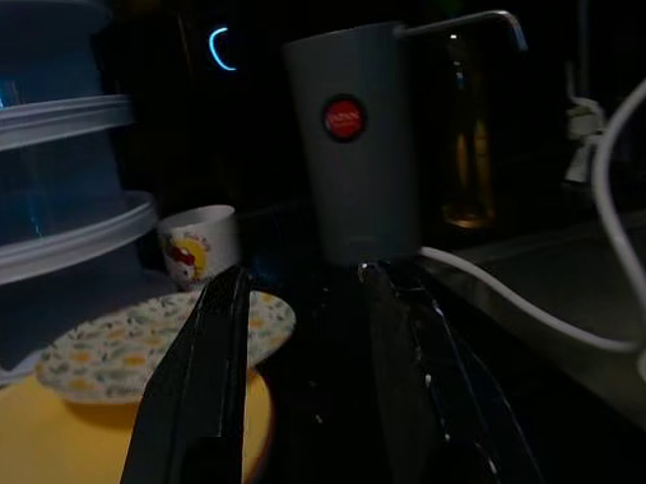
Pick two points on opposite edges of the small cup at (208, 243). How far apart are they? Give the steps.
Real span ≈ 7.6 cm
Edge pixels: (165, 257), (236, 235)
Apparent span = √((236 − 165)² + (257 − 235)²) = 74 px
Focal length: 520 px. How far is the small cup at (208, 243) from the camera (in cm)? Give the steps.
Depth = focal length × real span ÷ apparent span = 520 × 7.6 ÷ 74 = 53.4 cm
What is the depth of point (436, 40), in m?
0.575
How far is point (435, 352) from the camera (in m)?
0.076
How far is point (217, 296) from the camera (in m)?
0.093
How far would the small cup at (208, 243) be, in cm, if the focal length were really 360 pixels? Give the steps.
Depth = focal length × real span ÷ apparent span = 360 × 7.6 ÷ 74 = 37.0 cm
